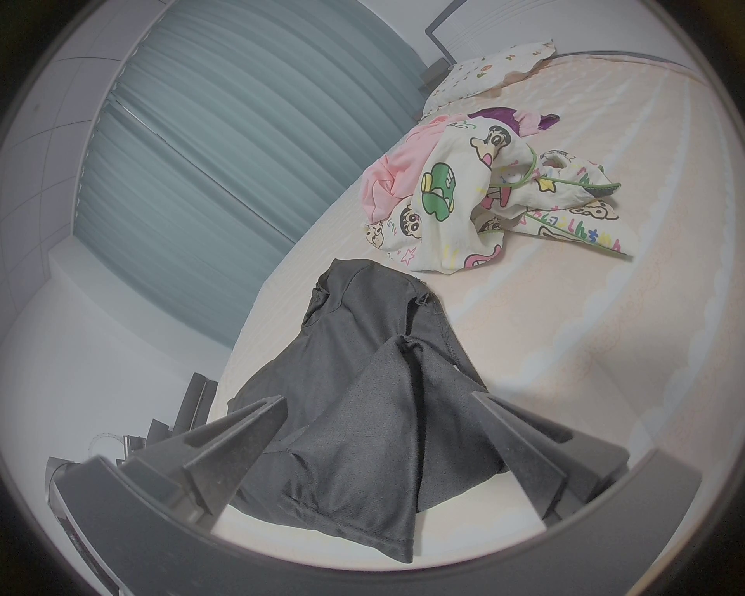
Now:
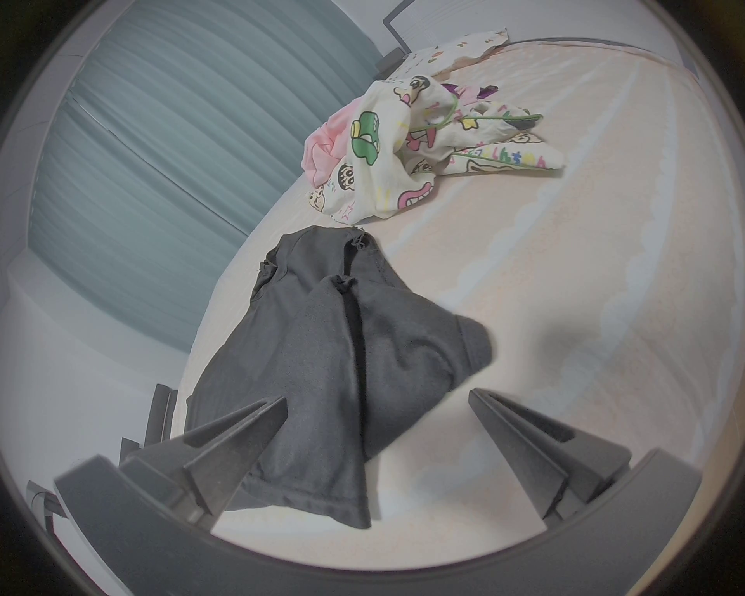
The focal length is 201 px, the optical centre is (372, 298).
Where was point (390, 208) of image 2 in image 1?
[456, 266]
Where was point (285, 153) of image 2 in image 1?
[332, 164]
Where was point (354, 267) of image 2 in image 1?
[416, 324]
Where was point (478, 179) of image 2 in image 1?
[548, 246]
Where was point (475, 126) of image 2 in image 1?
[552, 189]
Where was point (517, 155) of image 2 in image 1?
[593, 233]
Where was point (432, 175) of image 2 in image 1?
[501, 234]
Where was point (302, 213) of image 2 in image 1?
[353, 237]
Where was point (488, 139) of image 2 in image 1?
[563, 204]
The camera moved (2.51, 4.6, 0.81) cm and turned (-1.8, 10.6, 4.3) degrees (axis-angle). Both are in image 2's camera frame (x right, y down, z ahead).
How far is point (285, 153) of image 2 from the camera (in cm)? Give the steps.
Match in image 1: (332, 164)
Lens distortion: too large to triangulate
Estimated depth ≈ 114.8 cm
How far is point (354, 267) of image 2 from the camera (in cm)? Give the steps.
Match in image 1: (416, 324)
Lens distortion: small
Without the rotation = (416, 324) rotated by (1.8, -10.6, -4.3) degrees = (380, 315)
Shift in y = 315 − 267 = 48 px
Pixels from centre = 315 − 298 = 17 px
Depth = (focal length × move down − pixels from centre × move ahead) ÷ shift = (201 × 4.6 − 17 × 0.81) ÷ 48 = (924.6 − 13.77) ÷ 48 = 910.83 ÷ 48 = 19.0 cm
